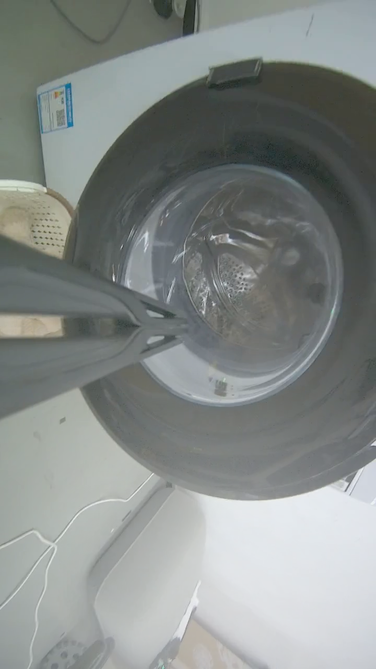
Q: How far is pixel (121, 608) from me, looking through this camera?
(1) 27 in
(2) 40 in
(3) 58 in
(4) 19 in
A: (2) 40 in
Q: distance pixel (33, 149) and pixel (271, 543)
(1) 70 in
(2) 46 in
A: (1) 70 in
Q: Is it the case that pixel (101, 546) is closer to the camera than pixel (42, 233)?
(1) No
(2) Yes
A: (1) No
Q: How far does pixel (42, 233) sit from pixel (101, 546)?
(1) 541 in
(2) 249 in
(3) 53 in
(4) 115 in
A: (3) 53 in
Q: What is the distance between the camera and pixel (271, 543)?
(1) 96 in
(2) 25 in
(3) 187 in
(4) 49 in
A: (4) 49 in
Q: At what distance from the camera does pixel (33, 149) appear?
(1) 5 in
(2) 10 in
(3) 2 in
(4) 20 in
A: (4) 20 in
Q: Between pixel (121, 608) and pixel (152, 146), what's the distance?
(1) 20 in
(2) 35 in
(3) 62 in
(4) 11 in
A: (3) 62 in
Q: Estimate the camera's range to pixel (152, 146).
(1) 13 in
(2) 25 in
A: (1) 13 in
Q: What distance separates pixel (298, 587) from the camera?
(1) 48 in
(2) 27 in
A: (1) 48 in
